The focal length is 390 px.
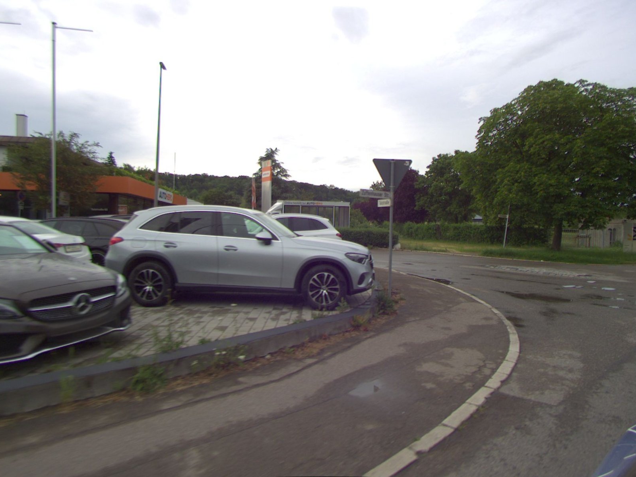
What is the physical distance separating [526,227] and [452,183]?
11.7 metres

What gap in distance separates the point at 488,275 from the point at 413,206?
134 ft

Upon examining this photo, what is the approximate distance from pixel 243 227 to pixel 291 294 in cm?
166

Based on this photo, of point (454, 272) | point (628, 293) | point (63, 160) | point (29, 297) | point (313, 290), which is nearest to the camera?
point (29, 297)

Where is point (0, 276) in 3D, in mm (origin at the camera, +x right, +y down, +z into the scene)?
(-2913, 332, 3662)

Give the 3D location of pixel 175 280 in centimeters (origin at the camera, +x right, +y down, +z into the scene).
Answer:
(-237, 68, 659)

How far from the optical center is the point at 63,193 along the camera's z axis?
25.1 metres

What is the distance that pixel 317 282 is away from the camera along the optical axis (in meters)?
6.31

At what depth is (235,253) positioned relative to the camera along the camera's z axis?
21.0ft

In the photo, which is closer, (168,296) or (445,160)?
(168,296)

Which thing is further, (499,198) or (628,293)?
(499,198)

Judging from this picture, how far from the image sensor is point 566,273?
1379 centimetres

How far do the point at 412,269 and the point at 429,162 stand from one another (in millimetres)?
41635

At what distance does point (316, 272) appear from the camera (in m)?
6.26

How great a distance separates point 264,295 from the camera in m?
7.44

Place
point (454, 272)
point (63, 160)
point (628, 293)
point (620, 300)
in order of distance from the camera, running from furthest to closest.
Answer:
point (63, 160) → point (454, 272) → point (628, 293) → point (620, 300)

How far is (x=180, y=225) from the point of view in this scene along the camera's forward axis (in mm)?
6637

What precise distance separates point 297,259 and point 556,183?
19.3 metres

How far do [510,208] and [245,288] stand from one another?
20.2m

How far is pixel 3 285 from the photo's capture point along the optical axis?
11.8 feet

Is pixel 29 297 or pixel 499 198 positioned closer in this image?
pixel 29 297

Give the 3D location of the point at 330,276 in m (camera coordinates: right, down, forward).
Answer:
(0.19, 0.58, 6.40)

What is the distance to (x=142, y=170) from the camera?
163ft
